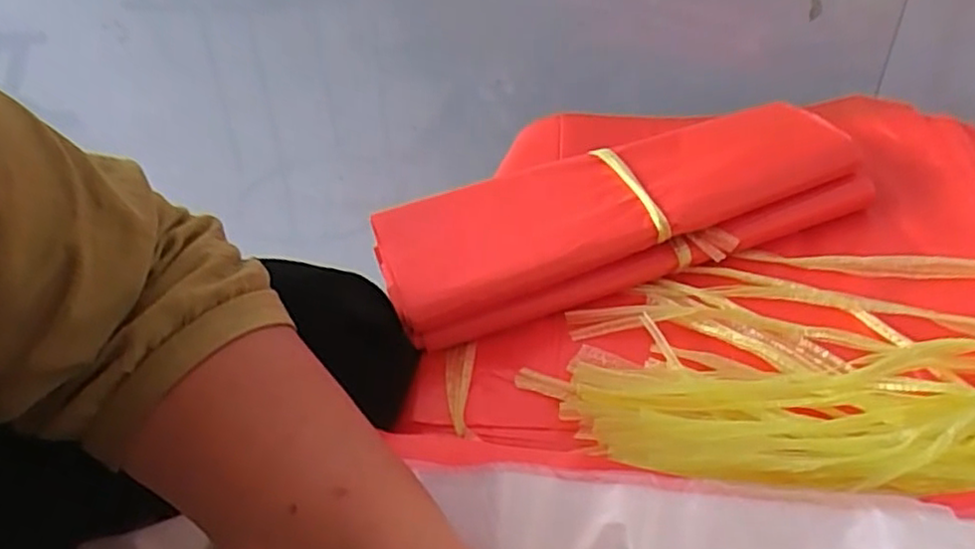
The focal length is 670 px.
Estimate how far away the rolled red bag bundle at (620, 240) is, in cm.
50.2
